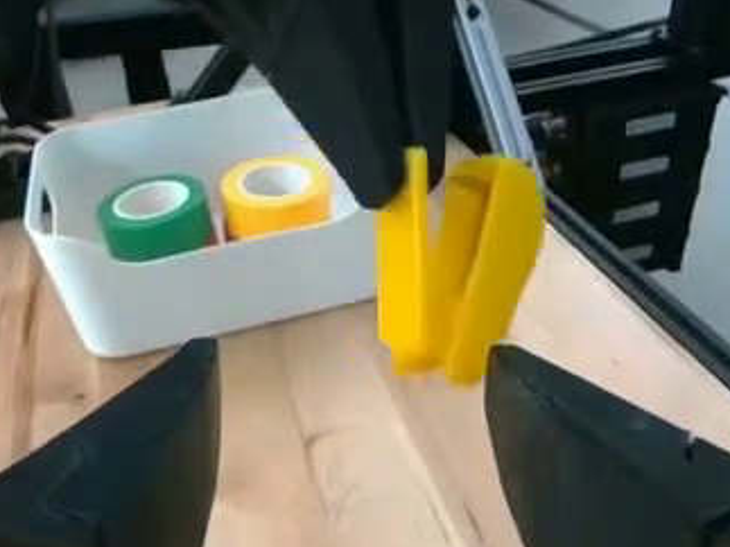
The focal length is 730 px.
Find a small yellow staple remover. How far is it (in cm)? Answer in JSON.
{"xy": [457, 263], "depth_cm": 13.4}
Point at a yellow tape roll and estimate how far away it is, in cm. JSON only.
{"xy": [272, 190], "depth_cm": 42.4}
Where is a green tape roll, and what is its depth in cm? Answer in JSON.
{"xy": [152, 211], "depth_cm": 41.3}
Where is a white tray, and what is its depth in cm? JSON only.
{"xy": [215, 285], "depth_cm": 37.0}
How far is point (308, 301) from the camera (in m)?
0.393
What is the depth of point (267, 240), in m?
0.362
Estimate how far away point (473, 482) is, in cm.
30.4
